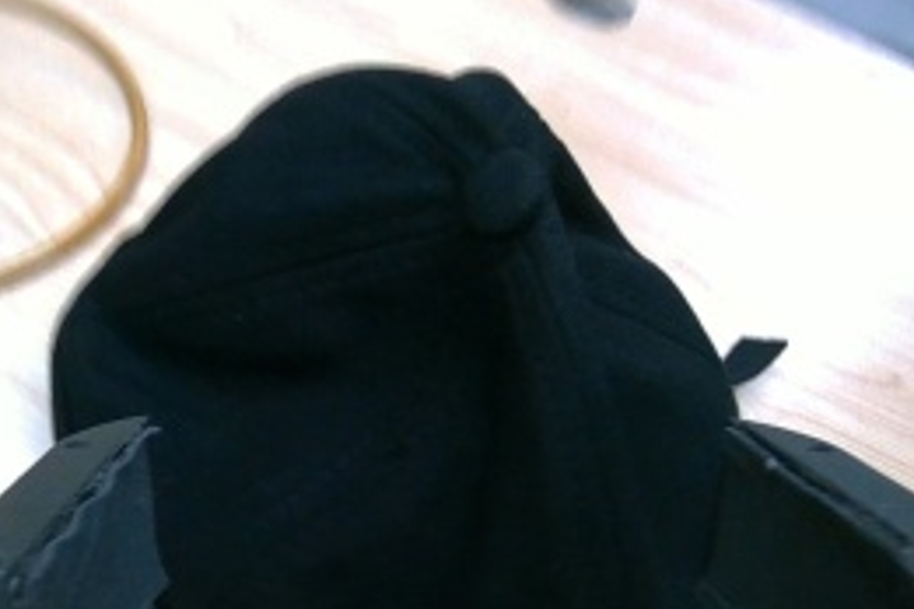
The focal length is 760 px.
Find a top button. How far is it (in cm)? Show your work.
Pixel: (506, 190)
Opposite edges: (466, 212), (541, 174)
Span in pixels = √((541 − 466)² + (212 − 174)²) = 84 px
Actual span ≈ 1.5 cm
Depth = focal length × actual span ÷ span in pixels = 760 × 1.5 ÷ 84 = 13.6 cm
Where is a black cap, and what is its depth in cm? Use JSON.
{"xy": [397, 337], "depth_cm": 16.0}
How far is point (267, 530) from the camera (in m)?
0.167
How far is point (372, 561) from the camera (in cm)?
16.0
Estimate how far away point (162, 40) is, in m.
0.310
